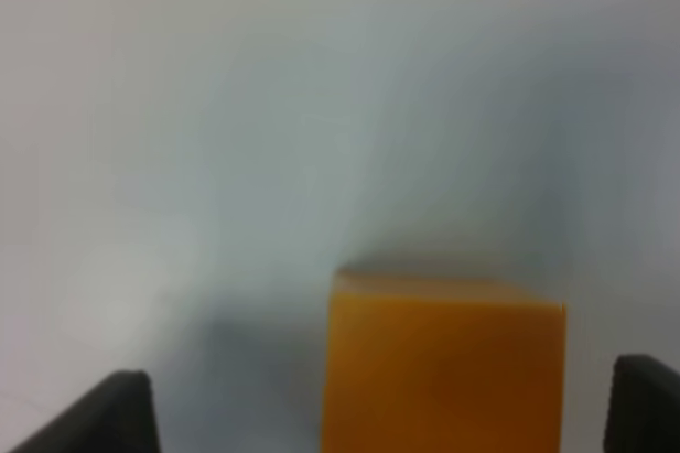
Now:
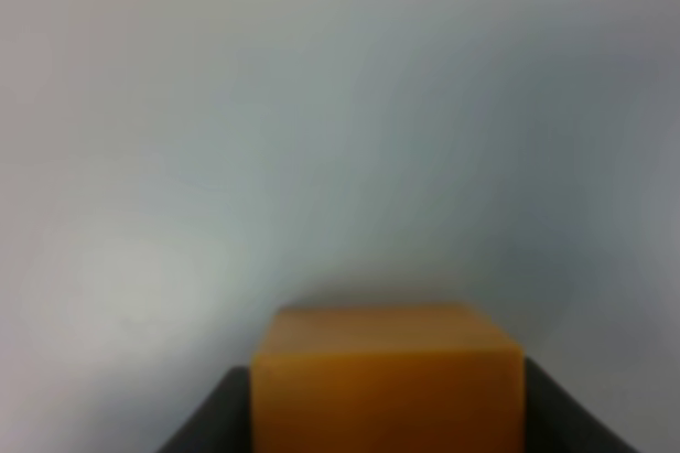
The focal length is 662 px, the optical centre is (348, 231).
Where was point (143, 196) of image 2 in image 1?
[175, 180]
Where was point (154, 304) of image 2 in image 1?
[188, 276]
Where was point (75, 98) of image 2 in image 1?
[112, 95]
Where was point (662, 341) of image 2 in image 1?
[652, 295]
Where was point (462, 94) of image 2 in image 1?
[458, 77]
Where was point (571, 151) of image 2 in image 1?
[560, 124]
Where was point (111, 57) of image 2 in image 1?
[143, 57]
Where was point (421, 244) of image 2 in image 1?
[426, 214]
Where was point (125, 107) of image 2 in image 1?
[156, 101]
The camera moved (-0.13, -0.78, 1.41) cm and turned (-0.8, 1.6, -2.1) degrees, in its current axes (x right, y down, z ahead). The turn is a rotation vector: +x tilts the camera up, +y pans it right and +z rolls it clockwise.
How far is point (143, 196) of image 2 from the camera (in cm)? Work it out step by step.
Same point in image 1: (175, 180)
Lens distortion: small
With the camera's turn undone = (175, 180) rotated by (0.8, -1.6, 2.1) degrees = (157, 164)
Shift in y = 164 - 196 = -32 px
Pixels from centre = 164 - 231 = -67 px
Depth = (focal length × move down - pixels from centre × move ahead) / shift = (662 × (-0.78) - (-67) × 1.41) / (-32) = (-516.36 - (-94.47)) / (-32) = -421.89 / (-32) = 13.2 cm
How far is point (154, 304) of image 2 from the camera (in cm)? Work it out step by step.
Same point in image 1: (188, 276)
Lens distortion: small
With the camera's turn undone = (188, 276) rotated by (0.8, -1.6, 2.1) degrees = (167, 261)
Shift in y = 261 - 304 = -43 px
Pixels from centre = 261 - 231 = 30 px
Depth = (focal length × move down - pixels from centre × move ahead) / shift = (662 × (-0.78) - 30 × 1.41) / (-43) = (-516.36 - 42.3) / (-43) = -558.66 / (-43) = 13.0 cm
